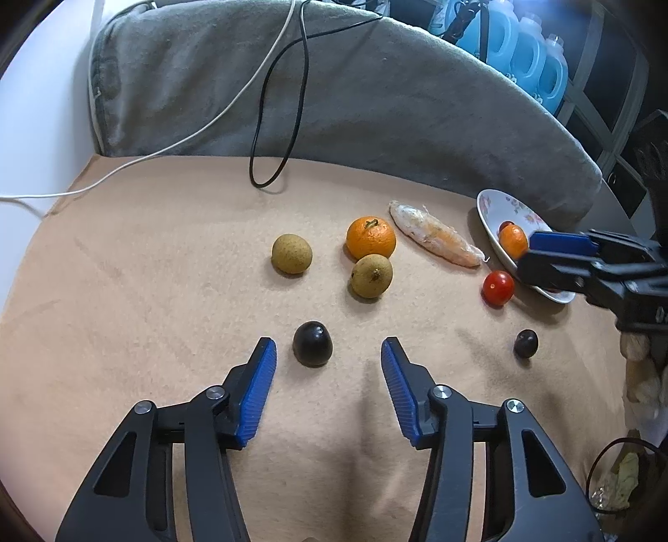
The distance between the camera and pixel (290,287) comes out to 162 mm.
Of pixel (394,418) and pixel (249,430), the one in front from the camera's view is pixel (249,430).
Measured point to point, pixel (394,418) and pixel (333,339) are 58 mm apart.
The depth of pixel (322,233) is 199 mm.
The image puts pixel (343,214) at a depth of 220 mm.
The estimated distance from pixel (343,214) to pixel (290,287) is 92 mm.
